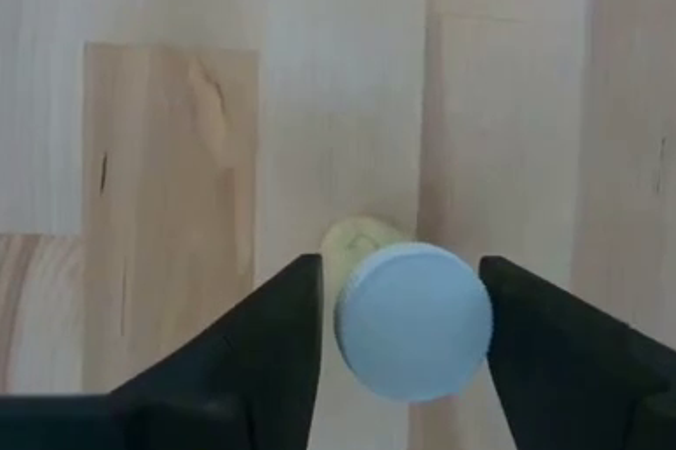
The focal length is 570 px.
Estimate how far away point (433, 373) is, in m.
0.089
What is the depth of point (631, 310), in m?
0.164
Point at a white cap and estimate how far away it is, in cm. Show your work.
Location: (414, 300)
Opposite edges: (413, 244), (413, 401)
Span in the image = 401 - 244 = 157 px
Physical span ≈ 2.5 cm
Distance = focal length * physical span / span in the image = 570 * 2.5 / 157 = 9.1 cm
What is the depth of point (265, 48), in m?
0.143
